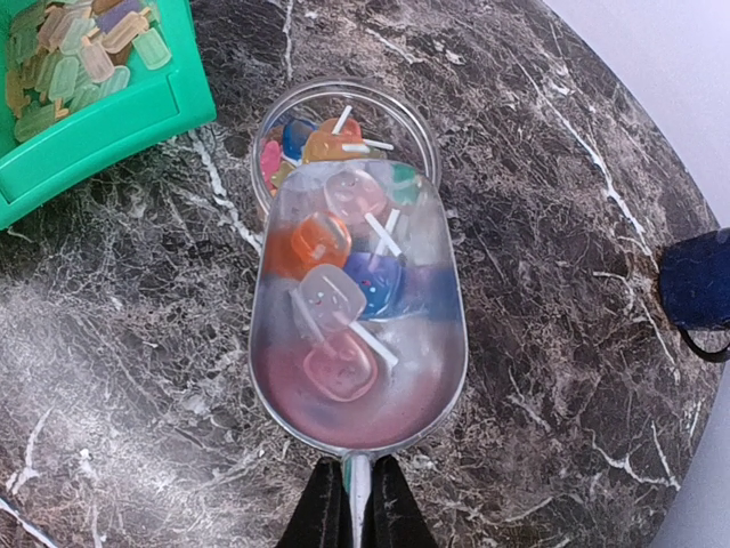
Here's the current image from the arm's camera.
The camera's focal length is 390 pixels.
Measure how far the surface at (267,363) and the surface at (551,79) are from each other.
roughly 328 mm
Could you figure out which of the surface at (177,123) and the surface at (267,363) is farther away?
the surface at (177,123)
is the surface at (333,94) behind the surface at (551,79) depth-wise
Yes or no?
no
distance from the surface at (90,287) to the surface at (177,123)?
roughly 105 mm
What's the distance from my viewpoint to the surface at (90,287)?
roughly 181 mm
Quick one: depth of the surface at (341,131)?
roughly 173 mm
